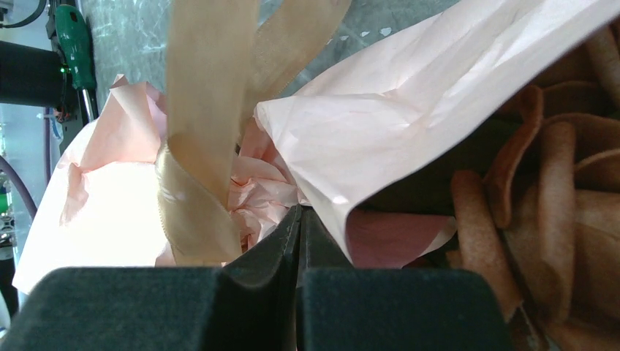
With respect to the fingers, the tan ribbon at pixel (x=224, y=76) is located on the left.
